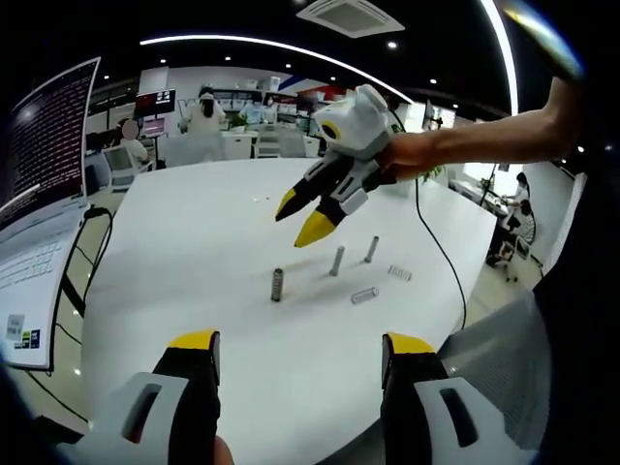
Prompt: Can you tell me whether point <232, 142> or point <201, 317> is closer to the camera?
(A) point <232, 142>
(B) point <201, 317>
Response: (B) point <201, 317>

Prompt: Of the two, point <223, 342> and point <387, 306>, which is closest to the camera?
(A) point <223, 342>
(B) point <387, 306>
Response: (A) point <223, 342>

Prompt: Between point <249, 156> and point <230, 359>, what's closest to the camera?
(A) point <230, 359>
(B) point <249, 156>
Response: (A) point <230, 359>

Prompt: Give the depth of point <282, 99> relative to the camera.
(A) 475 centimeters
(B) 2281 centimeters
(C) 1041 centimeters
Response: (A) 475 centimeters

